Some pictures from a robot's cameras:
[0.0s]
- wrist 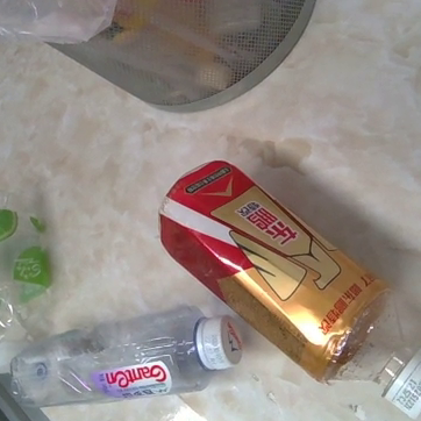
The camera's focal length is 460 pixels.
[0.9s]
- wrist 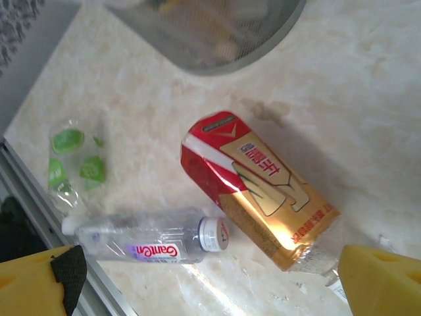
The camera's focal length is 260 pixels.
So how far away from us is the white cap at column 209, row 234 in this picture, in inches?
9.2

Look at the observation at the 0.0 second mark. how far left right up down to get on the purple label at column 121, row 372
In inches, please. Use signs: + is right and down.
-2.2, 6.9

